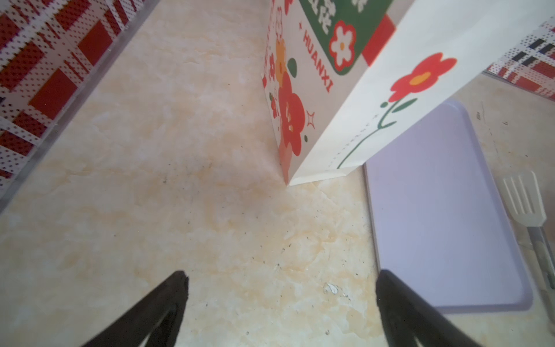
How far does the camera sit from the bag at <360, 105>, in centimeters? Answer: The distance between the lens and the bag at <360, 105> is 14.2 cm.
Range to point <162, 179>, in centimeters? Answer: The camera is separated from point <162, 179> by 27.3 cm.
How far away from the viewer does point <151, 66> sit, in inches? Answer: Point <151, 66> lies at roughly 13.0 in from the camera.
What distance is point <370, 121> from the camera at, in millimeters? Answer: The depth of point <370, 121> is 170 mm.
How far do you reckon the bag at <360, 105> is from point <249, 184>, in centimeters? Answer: The estimated distance from point <249, 184> to the bag at <360, 105> is 19.7 cm.
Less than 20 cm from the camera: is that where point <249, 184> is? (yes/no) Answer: No.
